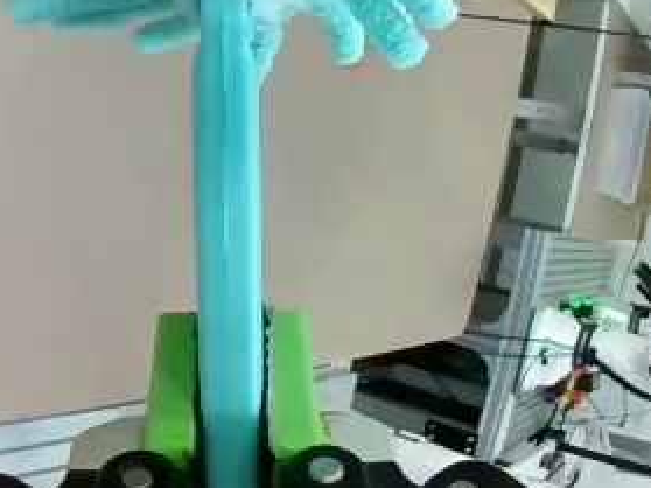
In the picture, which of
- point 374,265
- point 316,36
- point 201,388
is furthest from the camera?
point 374,265

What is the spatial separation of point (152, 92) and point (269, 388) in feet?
1.581

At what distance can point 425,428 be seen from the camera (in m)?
2.288

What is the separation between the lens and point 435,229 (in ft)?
3.473

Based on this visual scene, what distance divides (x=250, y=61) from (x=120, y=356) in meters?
0.529

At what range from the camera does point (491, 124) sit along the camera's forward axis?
3.760 ft

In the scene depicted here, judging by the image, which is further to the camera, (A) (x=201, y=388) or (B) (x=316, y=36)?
(B) (x=316, y=36)

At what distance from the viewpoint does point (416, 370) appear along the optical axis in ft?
9.367

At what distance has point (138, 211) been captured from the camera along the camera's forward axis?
1.959 ft

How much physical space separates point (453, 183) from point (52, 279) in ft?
2.104

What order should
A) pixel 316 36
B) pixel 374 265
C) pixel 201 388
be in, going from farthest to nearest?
1. pixel 374 265
2. pixel 316 36
3. pixel 201 388

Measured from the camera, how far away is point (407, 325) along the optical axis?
3.459ft

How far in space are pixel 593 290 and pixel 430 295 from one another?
1872mm

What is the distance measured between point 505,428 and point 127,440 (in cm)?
225.1

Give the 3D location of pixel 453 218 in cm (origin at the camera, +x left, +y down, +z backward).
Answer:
(-16.9, -3.2, -110.7)

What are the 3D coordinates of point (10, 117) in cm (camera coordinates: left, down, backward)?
(18.8, -7.4, -47.8)

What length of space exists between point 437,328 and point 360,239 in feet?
1.014

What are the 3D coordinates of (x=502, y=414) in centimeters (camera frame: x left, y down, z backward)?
(-47.9, 45.8, -221.5)

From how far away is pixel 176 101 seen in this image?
0.601 metres

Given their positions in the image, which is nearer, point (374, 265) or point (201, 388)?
point (201, 388)

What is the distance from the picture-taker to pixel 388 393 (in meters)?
2.889

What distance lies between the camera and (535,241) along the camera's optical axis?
86.21 inches
